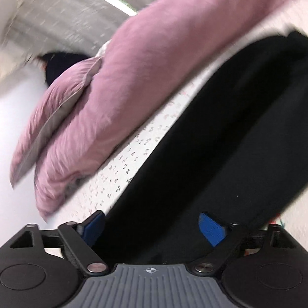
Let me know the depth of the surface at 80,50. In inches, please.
~75.0 in
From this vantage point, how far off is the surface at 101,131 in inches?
~17.8 in
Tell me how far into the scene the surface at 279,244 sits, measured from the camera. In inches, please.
~2.6 in
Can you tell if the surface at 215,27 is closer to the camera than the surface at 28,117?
yes
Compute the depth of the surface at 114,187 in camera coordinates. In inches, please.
~13.5 in
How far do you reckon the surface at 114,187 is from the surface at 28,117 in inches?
~72.8 in
